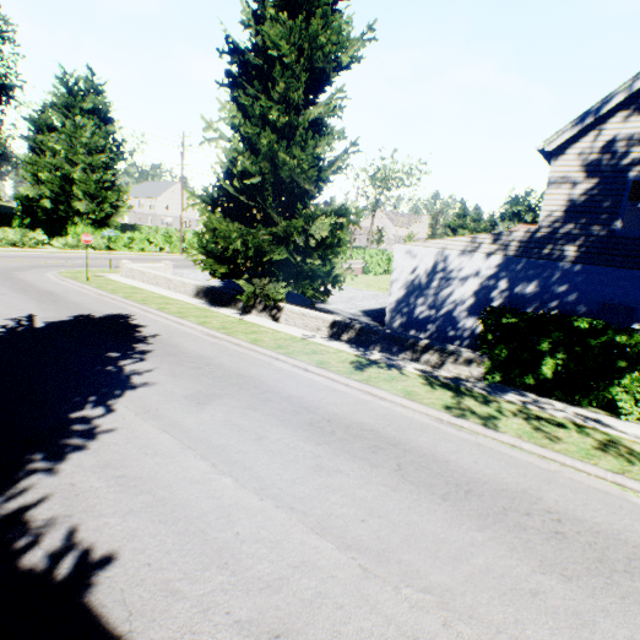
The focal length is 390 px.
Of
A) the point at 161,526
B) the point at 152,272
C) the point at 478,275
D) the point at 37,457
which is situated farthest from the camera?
the point at 152,272

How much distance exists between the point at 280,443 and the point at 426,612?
3453 millimetres

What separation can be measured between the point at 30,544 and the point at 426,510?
4.66m

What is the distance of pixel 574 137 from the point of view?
37.9 feet

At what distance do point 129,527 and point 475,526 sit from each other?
4.29 metres

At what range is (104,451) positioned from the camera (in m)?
6.05

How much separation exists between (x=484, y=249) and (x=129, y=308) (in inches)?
532

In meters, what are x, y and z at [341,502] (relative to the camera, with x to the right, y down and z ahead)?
(0.30, 2.50, 5.36)

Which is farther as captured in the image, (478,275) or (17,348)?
(478,275)

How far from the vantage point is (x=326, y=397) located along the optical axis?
8.81 metres

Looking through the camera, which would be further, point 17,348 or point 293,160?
point 293,160

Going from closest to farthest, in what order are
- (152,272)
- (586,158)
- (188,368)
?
(188,368), (586,158), (152,272)

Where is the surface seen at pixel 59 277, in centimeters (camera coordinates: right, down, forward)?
(-1335, -216, 2067)

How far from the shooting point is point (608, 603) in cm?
409

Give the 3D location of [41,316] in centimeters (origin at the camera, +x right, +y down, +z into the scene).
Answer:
(-906, -9, 1312)

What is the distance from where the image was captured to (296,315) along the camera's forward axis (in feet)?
47.8

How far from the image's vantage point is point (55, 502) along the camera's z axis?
4932 millimetres

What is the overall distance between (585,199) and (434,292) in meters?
5.51

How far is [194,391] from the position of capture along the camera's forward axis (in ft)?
27.8

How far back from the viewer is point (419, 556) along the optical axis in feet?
14.9

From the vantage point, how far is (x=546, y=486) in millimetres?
6160

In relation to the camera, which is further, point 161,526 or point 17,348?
point 17,348

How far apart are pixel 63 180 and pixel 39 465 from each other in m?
52.5
